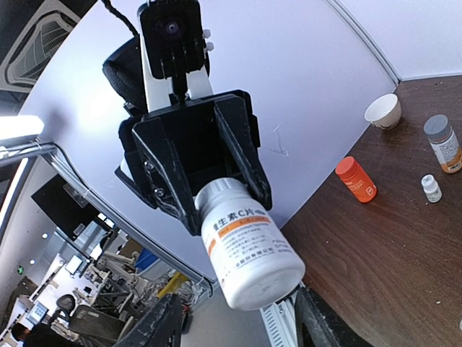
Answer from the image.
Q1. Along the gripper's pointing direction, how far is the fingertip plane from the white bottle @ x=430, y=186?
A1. 0.234 metres

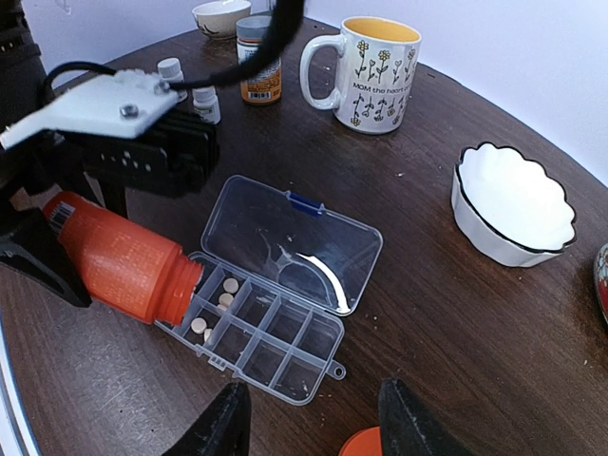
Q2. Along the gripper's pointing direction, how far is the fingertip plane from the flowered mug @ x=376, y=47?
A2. 0.256 metres

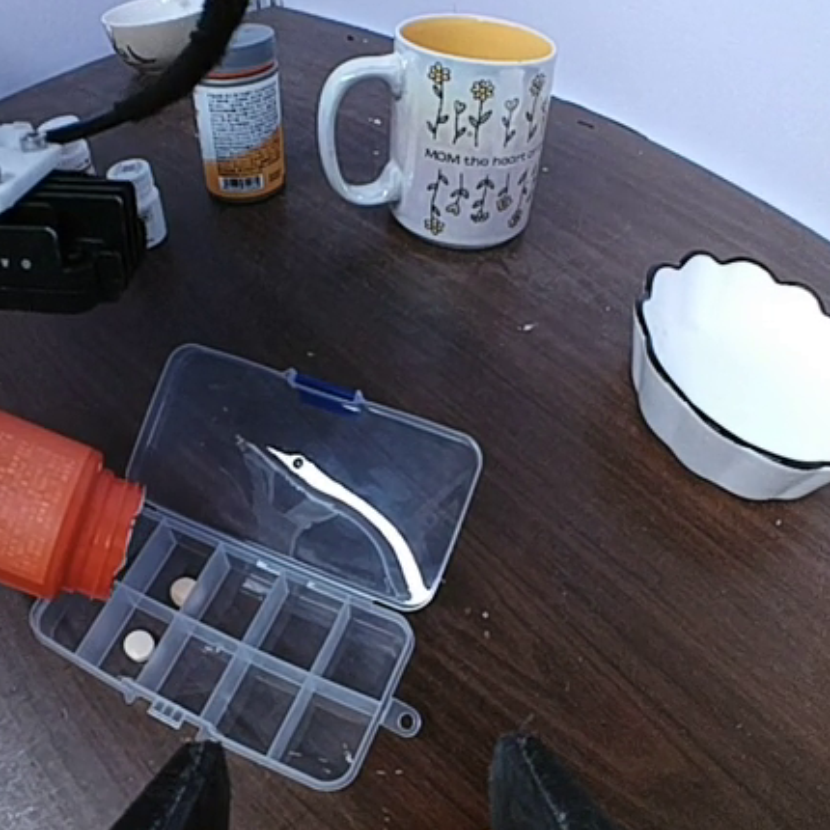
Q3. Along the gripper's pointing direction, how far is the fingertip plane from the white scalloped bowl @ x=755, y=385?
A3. 0.216 metres

